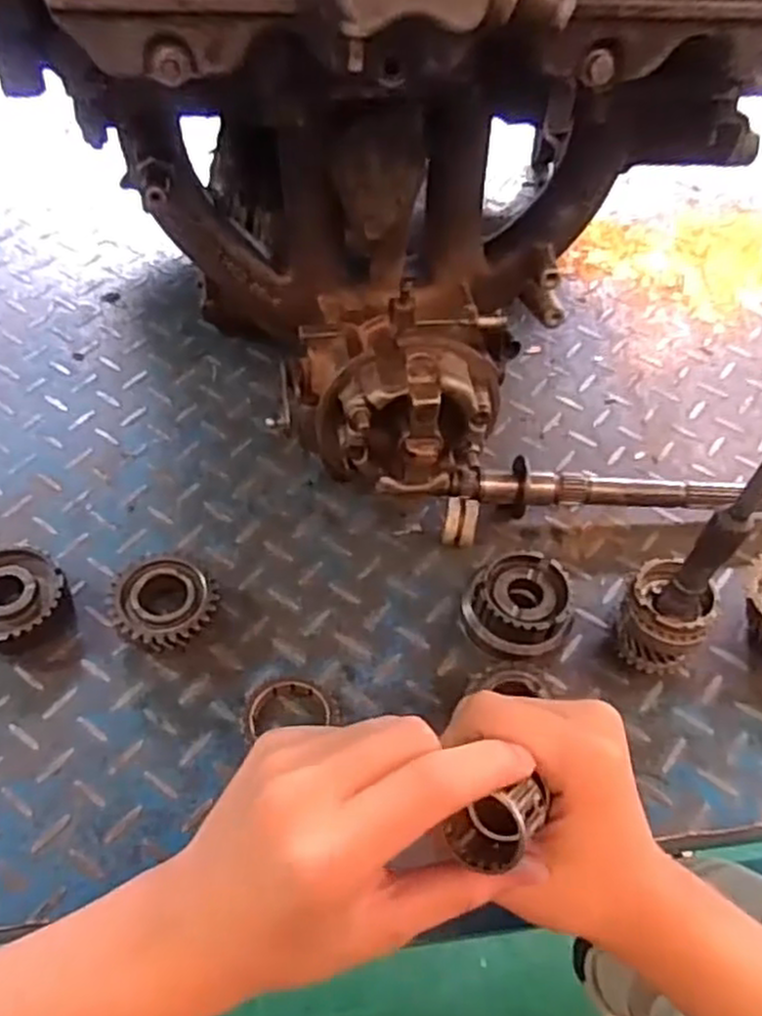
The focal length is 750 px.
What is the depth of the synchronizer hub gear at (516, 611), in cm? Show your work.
Edge pixels: (461, 605), (571, 605)
Actual span: about 7.0 cm
Span in the image = 571 - 461 = 110 px
Distance = focal length * actual span / span in the image = 750 * 7.0 / 110 = 47.7 cm
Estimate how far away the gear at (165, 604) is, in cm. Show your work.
Edge pixels: (111, 604), (218, 604)
Actual span: about 6.8 cm
Span in the image = 218 - 111 = 107 px
Distance = focal length * actual span / span in the image = 750 * 6.8 / 107 = 47.7 cm
